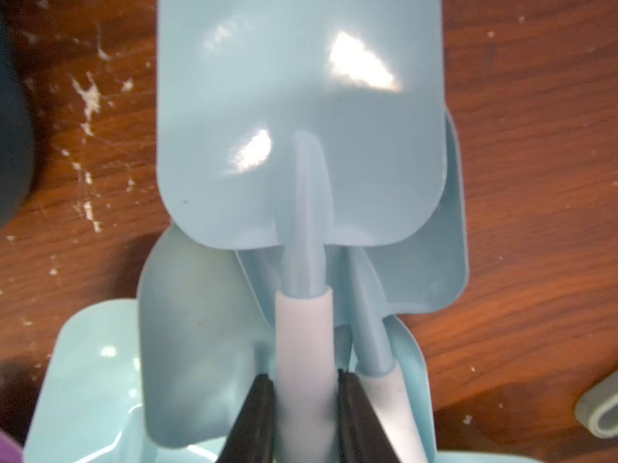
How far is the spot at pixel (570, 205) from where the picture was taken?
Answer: 13.1 centimeters.
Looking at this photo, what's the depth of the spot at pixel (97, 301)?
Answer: 11.1 centimeters.
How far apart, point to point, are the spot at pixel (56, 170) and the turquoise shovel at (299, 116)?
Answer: 10.3 centimeters.
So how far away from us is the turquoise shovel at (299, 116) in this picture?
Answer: 7.7 centimeters.
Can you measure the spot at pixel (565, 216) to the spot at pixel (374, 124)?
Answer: 11.2 centimeters.
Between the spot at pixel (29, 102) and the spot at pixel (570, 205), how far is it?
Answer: 22.9 centimeters.
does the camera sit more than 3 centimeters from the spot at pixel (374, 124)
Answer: Yes.
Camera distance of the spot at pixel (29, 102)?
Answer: 9.8 centimeters.
